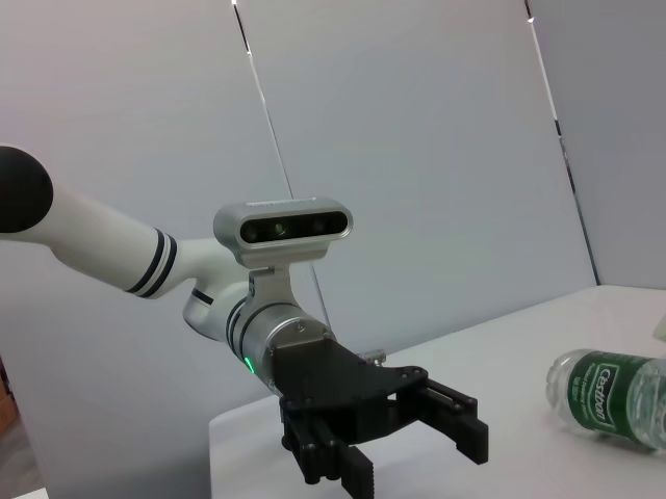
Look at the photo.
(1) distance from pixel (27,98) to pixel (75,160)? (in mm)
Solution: 97 mm.
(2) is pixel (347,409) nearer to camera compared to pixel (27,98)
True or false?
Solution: True.
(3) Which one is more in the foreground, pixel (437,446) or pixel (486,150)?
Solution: Pixel (437,446).
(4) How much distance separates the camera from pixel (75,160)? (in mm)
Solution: 828 mm.
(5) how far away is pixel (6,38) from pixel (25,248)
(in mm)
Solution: 269 mm.
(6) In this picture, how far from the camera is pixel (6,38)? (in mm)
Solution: 809 mm.
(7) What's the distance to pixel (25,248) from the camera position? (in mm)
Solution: 812 mm.
